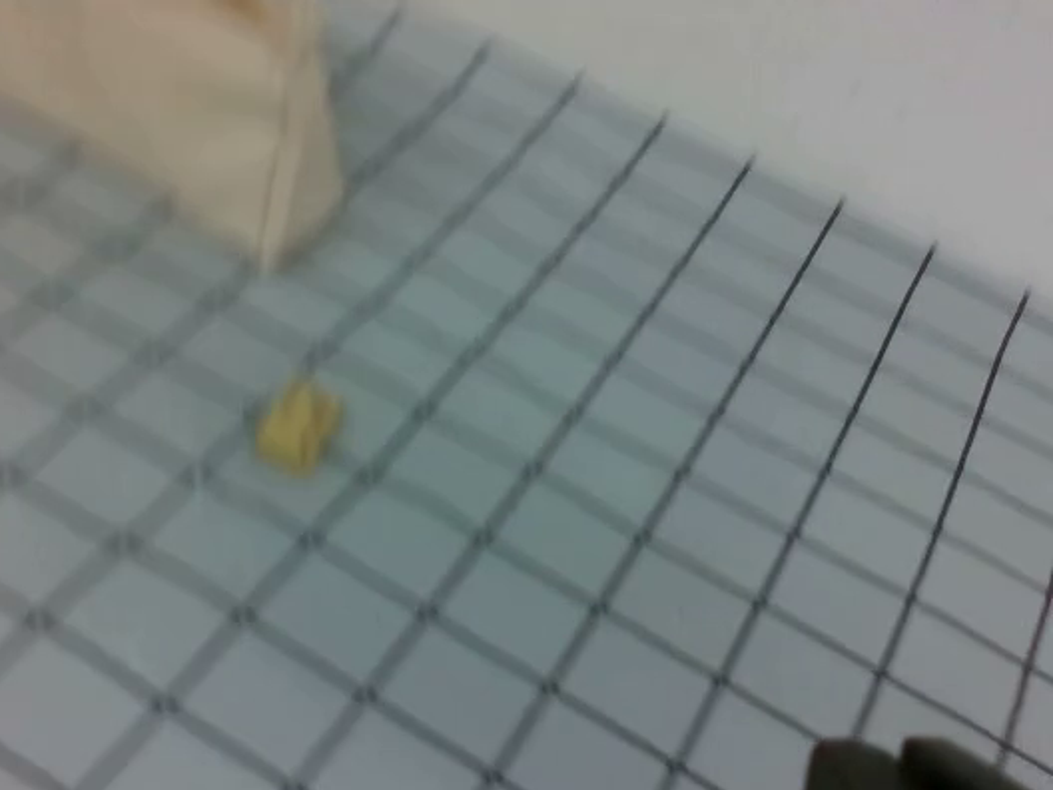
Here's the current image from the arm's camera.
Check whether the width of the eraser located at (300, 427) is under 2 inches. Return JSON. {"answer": true}
